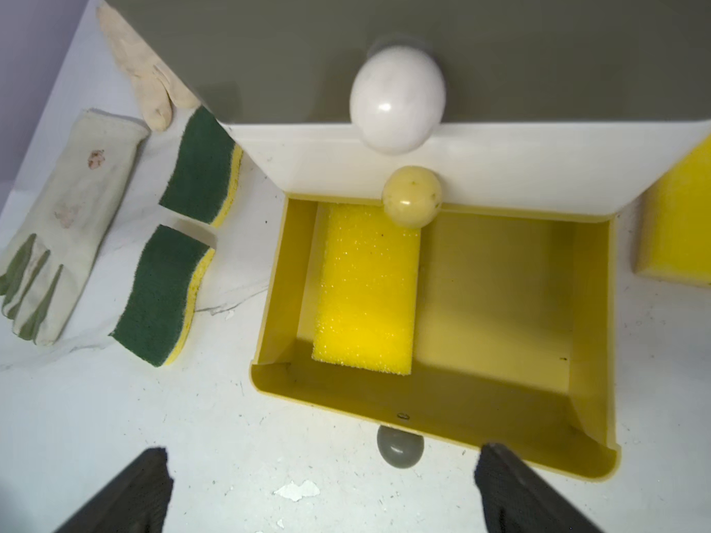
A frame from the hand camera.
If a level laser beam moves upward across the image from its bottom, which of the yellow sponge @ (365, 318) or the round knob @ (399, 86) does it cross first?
the yellow sponge
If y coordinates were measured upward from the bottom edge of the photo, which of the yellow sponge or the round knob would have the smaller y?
the yellow sponge
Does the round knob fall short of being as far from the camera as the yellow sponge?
yes
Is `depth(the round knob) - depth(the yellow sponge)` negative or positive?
negative
